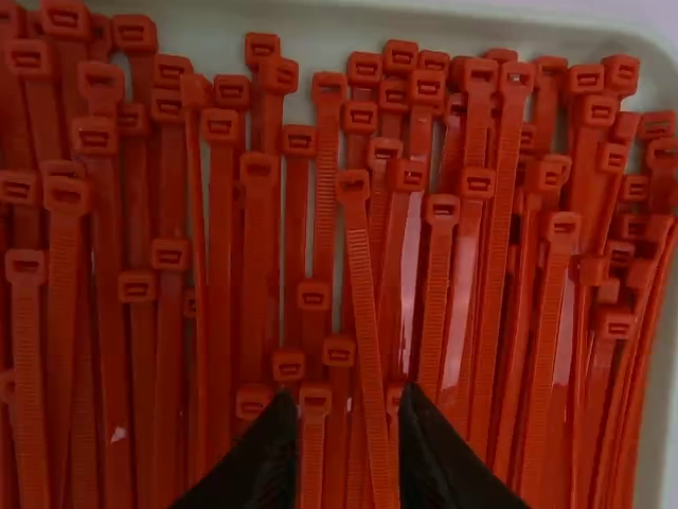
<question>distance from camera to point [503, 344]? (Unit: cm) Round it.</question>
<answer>13</answer>
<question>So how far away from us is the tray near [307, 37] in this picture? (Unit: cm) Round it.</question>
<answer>11</answer>
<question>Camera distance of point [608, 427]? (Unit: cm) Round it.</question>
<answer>13</answer>
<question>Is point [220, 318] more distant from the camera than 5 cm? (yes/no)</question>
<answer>yes</answer>
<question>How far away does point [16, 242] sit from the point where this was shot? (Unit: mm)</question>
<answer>101</answer>
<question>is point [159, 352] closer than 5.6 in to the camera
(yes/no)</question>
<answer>yes</answer>
